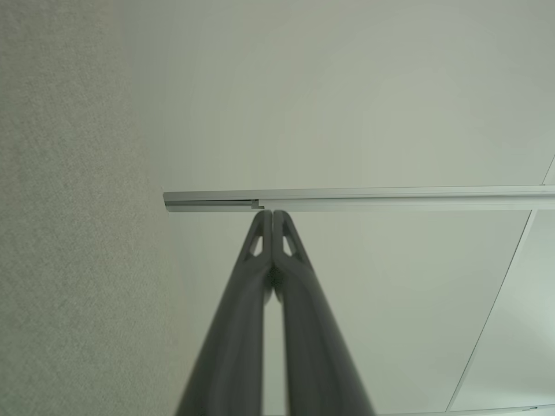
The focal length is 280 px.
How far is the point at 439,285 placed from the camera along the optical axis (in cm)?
89.3

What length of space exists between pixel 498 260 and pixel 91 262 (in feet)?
3.395

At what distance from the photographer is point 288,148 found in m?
0.685

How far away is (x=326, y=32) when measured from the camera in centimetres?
56.7

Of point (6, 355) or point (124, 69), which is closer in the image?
point (6, 355)

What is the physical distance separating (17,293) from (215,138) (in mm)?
548

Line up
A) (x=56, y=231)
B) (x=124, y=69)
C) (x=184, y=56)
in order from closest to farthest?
1. (x=56, y=231)
2. (x=124, y=69)
3. (x=184, y=56)

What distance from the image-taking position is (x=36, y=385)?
184 mm

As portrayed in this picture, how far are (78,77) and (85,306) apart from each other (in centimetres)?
19.2

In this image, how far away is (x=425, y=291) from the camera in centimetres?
90.6

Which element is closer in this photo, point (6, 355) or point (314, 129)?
point (6, 355)

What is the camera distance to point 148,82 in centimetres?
61.1

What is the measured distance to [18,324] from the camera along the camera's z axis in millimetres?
172

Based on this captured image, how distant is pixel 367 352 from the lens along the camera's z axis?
1050 mm

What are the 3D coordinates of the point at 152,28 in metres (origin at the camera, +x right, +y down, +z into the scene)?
(-0.255, -0.369, 0.562)

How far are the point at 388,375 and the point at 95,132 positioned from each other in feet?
4.180

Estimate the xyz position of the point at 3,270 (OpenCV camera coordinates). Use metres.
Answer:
(-0.161, 0.037, 0.162)

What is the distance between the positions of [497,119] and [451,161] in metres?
0.133

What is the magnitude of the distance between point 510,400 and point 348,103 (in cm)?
137.6

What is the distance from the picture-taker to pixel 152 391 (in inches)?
13.76

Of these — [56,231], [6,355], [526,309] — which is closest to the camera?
[6,355]

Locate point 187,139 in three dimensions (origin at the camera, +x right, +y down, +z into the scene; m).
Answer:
(-0.215, -0.164, 0.673)

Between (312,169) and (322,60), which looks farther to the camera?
(312,169)
